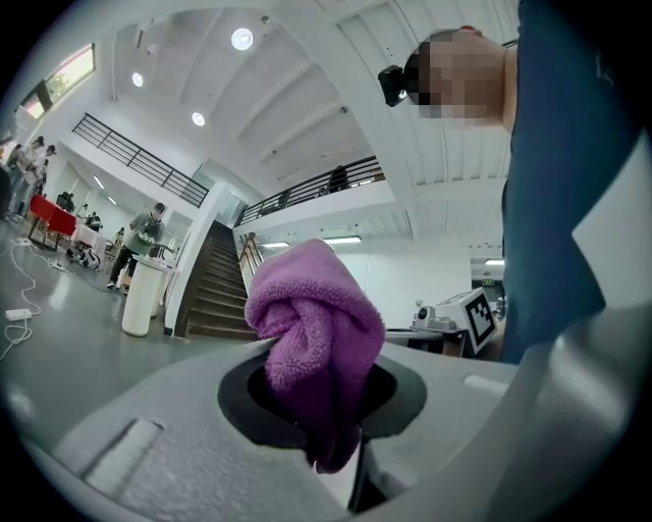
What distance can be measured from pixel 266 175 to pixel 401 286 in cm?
689.6

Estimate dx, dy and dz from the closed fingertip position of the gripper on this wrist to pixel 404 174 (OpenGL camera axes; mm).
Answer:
(964, 1059, -1477)

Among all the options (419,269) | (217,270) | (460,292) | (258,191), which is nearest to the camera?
(460,292)

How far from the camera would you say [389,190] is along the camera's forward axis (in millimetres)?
1974

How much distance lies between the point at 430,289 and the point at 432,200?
1.469m

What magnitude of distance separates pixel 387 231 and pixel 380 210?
1.080m

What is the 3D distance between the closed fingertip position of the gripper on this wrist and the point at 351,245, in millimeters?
3661

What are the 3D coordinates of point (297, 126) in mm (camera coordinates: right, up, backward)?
(-893, 4550, -4317)

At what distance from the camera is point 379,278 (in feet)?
9.710

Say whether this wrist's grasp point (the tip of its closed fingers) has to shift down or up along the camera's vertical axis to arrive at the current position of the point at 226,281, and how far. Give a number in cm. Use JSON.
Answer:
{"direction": "down", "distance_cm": 43.6}

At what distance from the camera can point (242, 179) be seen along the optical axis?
17.981ft

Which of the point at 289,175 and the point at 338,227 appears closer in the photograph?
the point at 338,227

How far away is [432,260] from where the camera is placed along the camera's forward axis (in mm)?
2474

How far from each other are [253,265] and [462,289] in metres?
4.349

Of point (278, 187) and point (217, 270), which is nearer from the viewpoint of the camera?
point (217, 270)

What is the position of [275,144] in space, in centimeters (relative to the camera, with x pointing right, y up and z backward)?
(-189.3, 449.0, -507.6)

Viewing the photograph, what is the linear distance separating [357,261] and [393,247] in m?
0.863

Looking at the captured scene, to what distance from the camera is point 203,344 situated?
1447 millimetres

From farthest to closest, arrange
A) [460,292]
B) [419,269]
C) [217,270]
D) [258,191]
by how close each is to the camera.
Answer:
[258,191] → [217,270] → [419,269] → [460,292]

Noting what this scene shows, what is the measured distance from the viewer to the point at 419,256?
264.7cm

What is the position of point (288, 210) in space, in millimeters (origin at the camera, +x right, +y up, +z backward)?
(-784, 1076, -3307)

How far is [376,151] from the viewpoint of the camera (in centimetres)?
142.7

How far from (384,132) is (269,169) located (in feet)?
21.599

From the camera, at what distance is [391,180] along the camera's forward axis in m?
1.692

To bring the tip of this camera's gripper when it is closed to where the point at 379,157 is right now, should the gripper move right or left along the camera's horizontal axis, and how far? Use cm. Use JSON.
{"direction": "right", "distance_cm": 61.2}

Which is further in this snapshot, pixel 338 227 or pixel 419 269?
pixel 338 227

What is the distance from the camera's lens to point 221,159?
473.2 centimetres
